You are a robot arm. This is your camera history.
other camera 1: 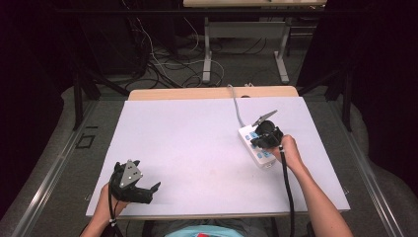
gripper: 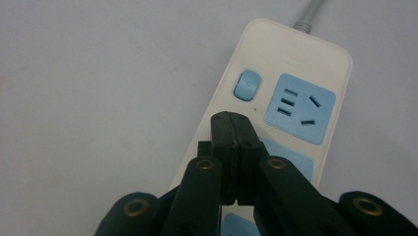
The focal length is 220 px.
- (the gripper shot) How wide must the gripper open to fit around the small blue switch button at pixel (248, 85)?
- The physical width of the small blue switch button at pixel (248, 85) comes out to 0.012 m.
